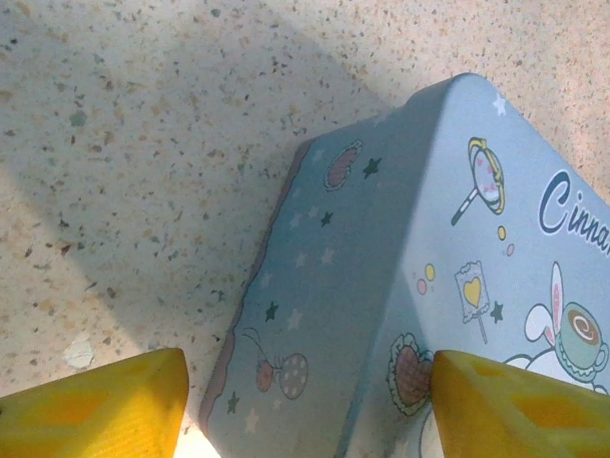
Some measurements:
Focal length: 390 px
From the camera's point of view, is pixel column 216, row 267 or pixel column 151, row 407 farther away? Answer in a sentence.
Pixel column 216, row 267 is deeper.
From the camera's point of view, is pixel column 399, row 438 or pixel column 184, row 9 farther away? Answer in a sentence.
Pixel column 184, row 9 is deeper.
From the camera's point of view, is pixel column 586, row 340 or pixel column 467, row 211 farther away? Answer in a sentence.
Pixel column 586, row 340 is deeper.
What's the distance from my viewpoint to pixel column 313, row 317? Tell me briefly.
10.3 cm or so.
distance from pixel column 184, row 9 to pixel column 313, row 317? Tell me briefly.
Estimated: 11.4 cm.
Pixel column 467, row 211 to pixel column 216, row 267, how far? Tell me briefly.
roughly 8.6 cm
How long would a straight line from pixel column 586, row 340 to pixel column 151, row 407 be? Tell me briefly.
About 13.7 cm apart.
